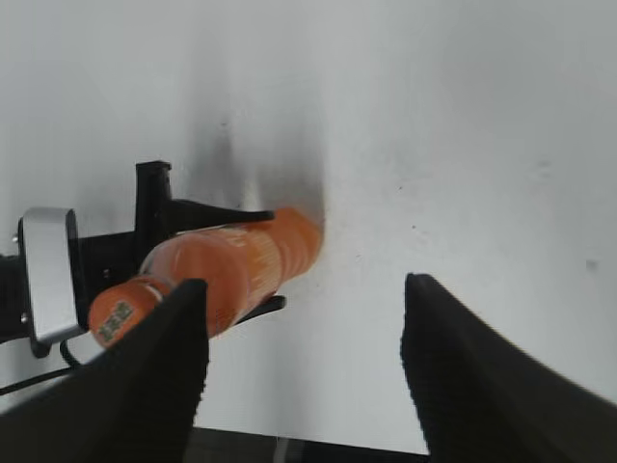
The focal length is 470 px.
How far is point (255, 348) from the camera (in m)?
0.451
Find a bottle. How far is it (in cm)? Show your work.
Pixel: (247, 259)
Edge pixels: (177, 236), (232, 324)
Size in pixels = √((232 - 177)² + (324 - 236)²) = 104 px
Real size ≈ 5.6 cm
Depth = focal length × real size / size in pixels = 470 × 5.6 / 104 = 25.3 cm
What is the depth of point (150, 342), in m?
0.087
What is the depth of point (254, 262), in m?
0.277
